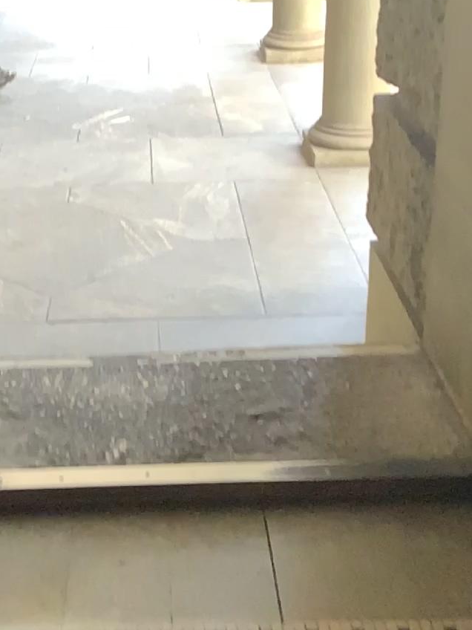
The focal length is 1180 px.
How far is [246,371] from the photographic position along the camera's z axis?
3077 millimetres

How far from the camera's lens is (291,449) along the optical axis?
2.66 metres

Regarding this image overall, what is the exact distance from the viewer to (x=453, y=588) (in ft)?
7.48

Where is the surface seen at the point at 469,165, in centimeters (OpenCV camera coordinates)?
(54, -35, 281)

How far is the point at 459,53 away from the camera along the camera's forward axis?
294cm

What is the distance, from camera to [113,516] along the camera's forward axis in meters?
2.48

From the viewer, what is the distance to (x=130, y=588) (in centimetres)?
228

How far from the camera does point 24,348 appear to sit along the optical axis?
4924 millimetres

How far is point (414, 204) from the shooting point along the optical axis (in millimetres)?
3415

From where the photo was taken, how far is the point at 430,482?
101 inches
